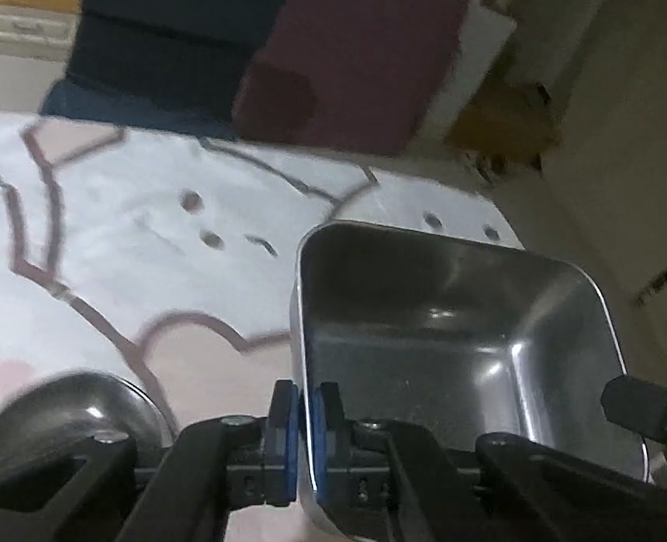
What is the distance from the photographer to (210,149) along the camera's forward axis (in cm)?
55.2

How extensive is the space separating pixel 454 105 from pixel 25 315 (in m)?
2.407

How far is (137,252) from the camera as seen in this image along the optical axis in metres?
0.426

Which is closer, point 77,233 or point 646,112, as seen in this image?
point 77,233

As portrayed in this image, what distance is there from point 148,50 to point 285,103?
0.905 m

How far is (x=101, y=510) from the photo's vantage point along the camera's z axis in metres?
0.075

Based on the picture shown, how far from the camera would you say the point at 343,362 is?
0.202m

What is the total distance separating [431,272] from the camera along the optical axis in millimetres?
205

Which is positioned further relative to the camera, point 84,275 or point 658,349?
point 658,349

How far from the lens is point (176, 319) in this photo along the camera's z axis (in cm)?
40.1

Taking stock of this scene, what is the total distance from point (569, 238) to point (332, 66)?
1395 millimetres

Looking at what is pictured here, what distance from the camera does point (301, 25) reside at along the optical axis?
1713 mm

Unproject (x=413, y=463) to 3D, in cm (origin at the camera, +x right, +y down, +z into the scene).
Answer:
(1.3, 3.1, 9.1)

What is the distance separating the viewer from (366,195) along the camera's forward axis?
2.006ft

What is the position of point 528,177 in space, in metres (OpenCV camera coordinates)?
(0.995, -0.469, 2.810)

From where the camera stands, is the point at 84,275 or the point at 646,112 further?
the point at 646,112

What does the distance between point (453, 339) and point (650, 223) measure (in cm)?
255.3

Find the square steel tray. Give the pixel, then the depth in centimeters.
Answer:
(455, 339), 21.8 centimeters
